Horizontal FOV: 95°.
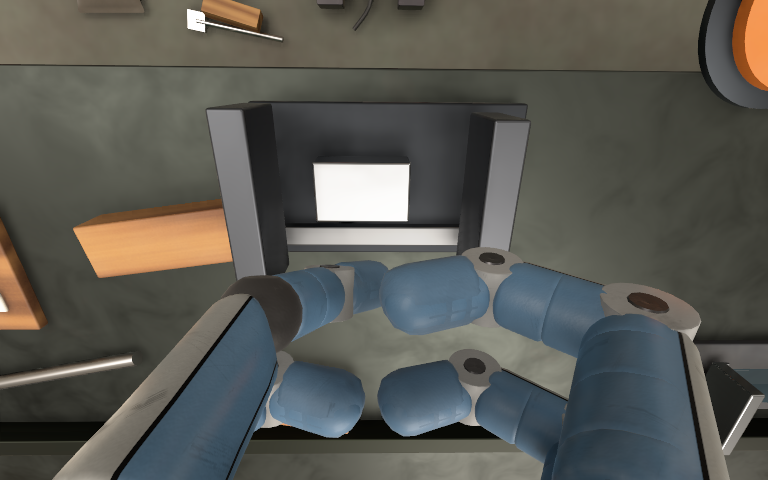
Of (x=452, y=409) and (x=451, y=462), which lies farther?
(x=451, y=462)

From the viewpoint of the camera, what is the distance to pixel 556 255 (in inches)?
13.98

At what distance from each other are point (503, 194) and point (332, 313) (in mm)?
157

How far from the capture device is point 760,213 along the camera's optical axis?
34.0 cm

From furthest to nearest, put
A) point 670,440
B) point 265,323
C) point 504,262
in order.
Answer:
point 504,262
point 265,323
point 670,440

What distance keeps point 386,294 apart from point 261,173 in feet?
0.570

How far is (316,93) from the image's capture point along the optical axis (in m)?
0.292

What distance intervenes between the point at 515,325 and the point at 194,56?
1.253 metres

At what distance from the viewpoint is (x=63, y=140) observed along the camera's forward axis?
304 millimetres

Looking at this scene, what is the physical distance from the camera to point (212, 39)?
3.356ft

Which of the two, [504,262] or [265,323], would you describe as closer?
[265,323]

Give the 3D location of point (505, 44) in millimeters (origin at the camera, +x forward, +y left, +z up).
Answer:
(1038, -356, 574)

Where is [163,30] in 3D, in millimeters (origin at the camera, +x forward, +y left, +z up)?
(1012, 631, 599)

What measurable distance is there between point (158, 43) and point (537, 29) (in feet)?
3.603

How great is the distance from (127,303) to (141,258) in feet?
0.314

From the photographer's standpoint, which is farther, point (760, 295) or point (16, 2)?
point (16, 2)

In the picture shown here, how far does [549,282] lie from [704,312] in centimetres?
44.0

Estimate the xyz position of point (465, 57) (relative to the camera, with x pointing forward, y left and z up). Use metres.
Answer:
(1.050, -0.242, 0.542)

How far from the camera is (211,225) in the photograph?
300mm

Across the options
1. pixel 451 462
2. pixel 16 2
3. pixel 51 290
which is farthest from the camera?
pixel 16 2

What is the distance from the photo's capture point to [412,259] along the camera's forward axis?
0.355 m

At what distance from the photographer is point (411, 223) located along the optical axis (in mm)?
316

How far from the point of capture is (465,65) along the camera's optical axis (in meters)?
1.059
